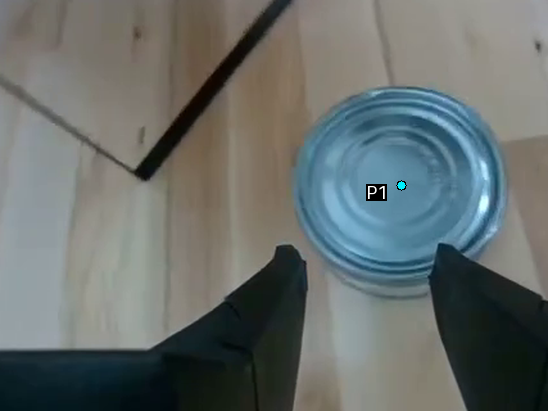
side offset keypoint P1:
Right by 2 cm
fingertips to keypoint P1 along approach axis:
6 cm
